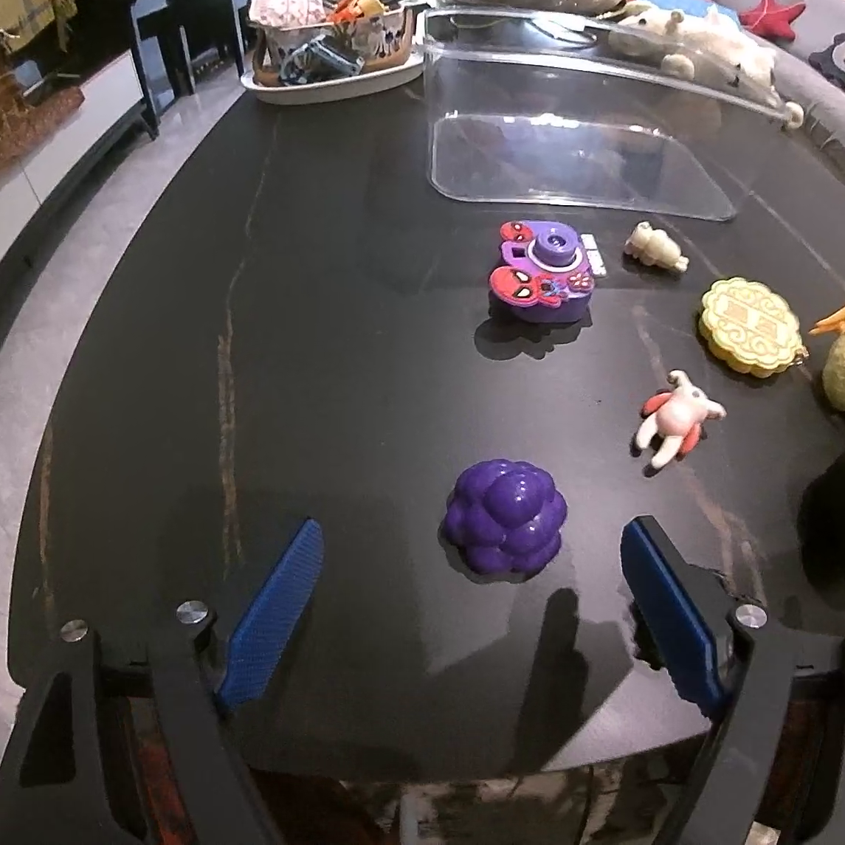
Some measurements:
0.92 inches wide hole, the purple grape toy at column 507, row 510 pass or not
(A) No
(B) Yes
(A)

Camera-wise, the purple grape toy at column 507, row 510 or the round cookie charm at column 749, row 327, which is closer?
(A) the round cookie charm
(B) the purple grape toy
(B)

